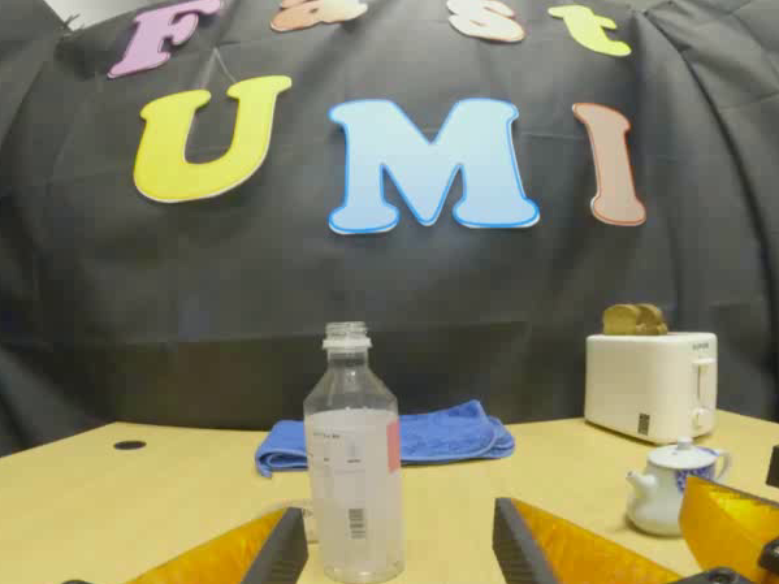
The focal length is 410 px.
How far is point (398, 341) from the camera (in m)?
0.70
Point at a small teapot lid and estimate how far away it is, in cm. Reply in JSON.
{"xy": [678, 455], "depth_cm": 27.8}
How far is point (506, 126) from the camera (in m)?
0.70
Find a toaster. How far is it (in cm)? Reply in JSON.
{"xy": [649, 388], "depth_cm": 49.1}
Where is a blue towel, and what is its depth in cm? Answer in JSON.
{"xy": [453, 433], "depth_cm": 58.0}
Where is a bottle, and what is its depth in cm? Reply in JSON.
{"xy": [349, 403], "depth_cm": 25.0}
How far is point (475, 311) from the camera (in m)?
0.70
